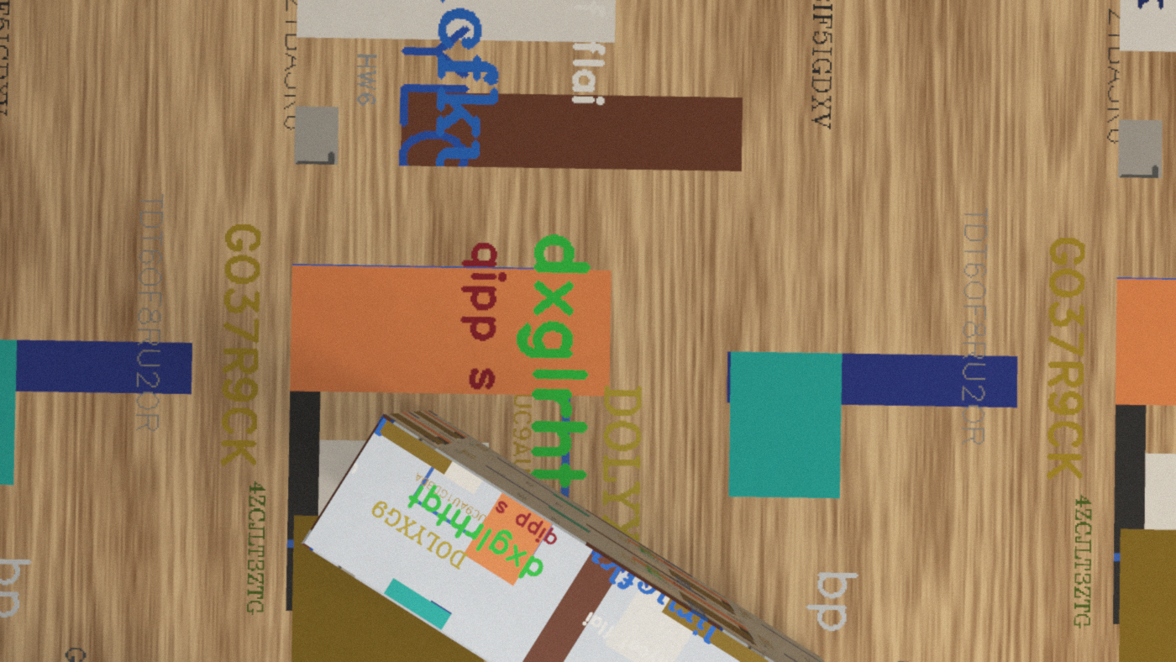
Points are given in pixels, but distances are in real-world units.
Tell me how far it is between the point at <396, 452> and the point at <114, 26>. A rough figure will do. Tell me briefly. About 35 centimetres, straight-line.
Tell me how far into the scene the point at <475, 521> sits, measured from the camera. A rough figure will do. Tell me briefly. About 90 centimetres from the camera.
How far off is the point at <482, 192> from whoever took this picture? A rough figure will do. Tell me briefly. About 118 centimetres from the camera.
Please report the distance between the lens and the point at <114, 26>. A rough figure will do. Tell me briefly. 118 centimetres, roughly.
